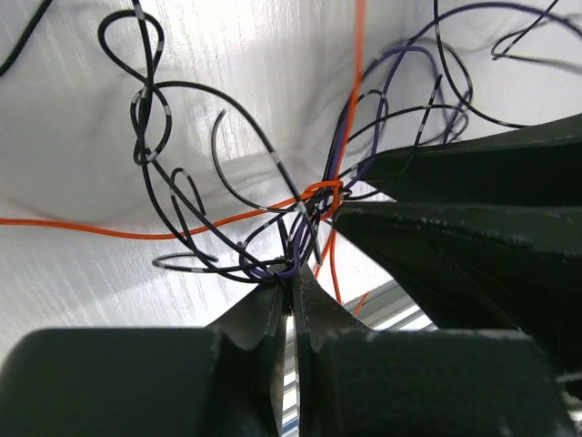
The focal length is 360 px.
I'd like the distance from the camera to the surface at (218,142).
~5.0 inches
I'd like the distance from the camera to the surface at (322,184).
~5.6 inches
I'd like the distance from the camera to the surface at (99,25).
~3.7 inches
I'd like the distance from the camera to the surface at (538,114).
~8.8 inches
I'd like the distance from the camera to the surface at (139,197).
~4.8 inches
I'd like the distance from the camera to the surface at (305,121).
~5.6 inches
